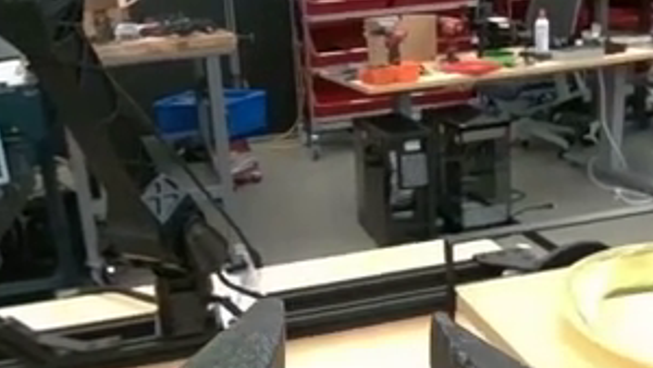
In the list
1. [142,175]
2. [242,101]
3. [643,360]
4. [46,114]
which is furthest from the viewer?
[242,101]

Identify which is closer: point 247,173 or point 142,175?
point 142,175

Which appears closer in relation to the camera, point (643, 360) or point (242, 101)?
point (643, 360)

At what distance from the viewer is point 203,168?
3.072 meters

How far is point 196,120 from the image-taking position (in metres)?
3.486

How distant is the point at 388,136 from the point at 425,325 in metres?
2.257

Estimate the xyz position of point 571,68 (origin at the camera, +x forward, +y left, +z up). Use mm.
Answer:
(3028, -1021, 482)

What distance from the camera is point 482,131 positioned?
9.940 feet

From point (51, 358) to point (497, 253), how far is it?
0.472 meters

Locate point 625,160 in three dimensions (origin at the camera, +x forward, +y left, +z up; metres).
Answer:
(3.739, -1.542, 0.121)

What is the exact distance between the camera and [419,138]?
9.531ft

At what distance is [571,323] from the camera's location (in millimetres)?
370

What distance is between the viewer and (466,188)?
3107mm

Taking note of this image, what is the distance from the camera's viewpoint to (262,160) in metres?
4.320

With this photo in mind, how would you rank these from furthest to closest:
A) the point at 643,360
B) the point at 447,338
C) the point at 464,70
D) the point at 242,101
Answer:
the point at 242,101 > the point at 464,70 > the point at 643,360 > the point at 447,338

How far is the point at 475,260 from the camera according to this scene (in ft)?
2.507

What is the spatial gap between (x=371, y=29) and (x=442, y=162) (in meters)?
0.716

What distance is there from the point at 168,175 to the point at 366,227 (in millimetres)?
2562

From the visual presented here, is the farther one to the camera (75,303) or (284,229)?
(284,229)

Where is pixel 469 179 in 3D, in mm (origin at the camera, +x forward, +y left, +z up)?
(3099, -613, 17)

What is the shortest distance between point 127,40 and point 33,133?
50.1cm

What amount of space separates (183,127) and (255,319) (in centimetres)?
354.0

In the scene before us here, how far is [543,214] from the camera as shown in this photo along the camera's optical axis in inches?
124.29
